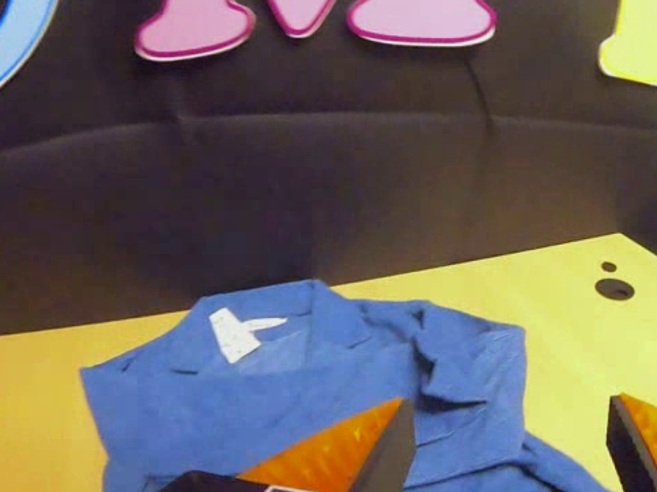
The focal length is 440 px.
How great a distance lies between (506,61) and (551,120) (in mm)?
106

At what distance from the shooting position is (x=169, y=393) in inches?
15.69

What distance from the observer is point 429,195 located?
479 millimetres

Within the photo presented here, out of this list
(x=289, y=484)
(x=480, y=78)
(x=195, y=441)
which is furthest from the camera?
(x=480, y=78)

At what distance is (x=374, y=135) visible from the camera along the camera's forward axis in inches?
17.29

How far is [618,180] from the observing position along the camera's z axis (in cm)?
51.1

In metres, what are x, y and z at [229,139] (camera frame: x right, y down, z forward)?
(-0.106, -0.116, 0.418)

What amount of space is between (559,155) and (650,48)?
23.1 cm

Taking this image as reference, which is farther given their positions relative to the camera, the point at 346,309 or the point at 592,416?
the point at 346,309

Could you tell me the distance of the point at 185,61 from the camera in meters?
0.372

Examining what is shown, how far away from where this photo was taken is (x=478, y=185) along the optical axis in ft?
1.572

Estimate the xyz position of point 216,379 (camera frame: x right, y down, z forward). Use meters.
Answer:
(-0.119, 0.141, 0.403)

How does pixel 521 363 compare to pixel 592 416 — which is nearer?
pixel 592 416

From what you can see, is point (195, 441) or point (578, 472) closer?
point (578, 472)

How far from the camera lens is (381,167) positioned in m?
0.458

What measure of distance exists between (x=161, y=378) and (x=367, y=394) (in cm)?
22.6

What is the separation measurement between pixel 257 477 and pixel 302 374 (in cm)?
30.6

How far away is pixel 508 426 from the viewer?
0.930ft

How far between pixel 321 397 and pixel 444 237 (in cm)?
26.8

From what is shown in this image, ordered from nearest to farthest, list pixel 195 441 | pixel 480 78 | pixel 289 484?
pixel 289 484 < pixel 195 441 < pixel 480 78

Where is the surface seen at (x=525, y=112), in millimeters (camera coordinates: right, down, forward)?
(215, -180, 441)

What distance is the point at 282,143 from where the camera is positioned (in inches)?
16.87

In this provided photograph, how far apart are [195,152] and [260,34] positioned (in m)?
0.140
